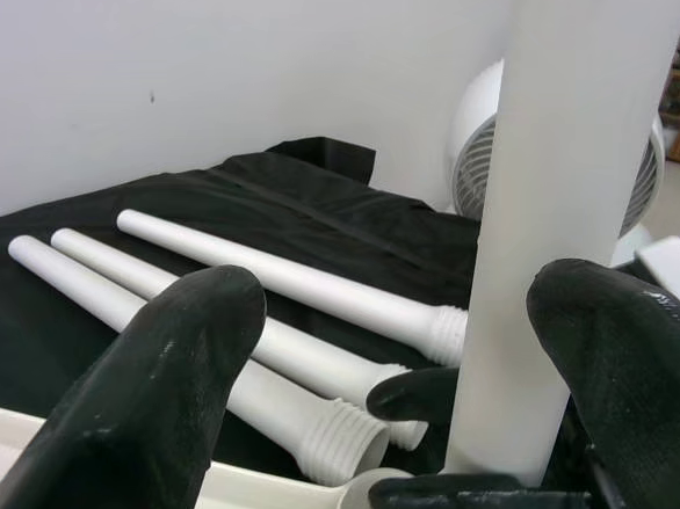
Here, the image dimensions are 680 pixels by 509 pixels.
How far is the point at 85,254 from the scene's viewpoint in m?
0.472

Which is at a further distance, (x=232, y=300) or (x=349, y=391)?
(x=349, y=391)

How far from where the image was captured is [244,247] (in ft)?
1.594

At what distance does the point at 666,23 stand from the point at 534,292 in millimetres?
61

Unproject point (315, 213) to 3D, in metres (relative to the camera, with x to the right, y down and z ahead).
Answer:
(-0.034, -0.057, 0.662)

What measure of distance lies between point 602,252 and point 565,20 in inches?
2.09

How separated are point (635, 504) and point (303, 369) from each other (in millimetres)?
279

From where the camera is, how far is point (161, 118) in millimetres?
644

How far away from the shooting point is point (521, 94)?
0.107 metres

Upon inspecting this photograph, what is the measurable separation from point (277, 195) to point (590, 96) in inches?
24.48

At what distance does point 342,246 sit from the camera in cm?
59.8

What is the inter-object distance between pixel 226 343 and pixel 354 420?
241mm

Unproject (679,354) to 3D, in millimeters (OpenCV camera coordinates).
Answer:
(46, 13, 61)

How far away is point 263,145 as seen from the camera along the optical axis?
0.805 meters

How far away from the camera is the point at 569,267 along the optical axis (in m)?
0.093

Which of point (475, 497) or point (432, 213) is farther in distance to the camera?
point (432, 213)

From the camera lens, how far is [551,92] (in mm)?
100

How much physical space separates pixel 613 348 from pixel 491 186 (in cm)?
5.5

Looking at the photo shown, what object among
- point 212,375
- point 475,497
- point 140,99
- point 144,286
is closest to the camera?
point 212,375

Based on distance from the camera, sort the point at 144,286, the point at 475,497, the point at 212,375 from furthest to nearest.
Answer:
the point at 144,286 > the point at 475,497 > the point at 212,375

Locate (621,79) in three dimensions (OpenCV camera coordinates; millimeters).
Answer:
(59, -37, 96)

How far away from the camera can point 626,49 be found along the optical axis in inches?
3.66
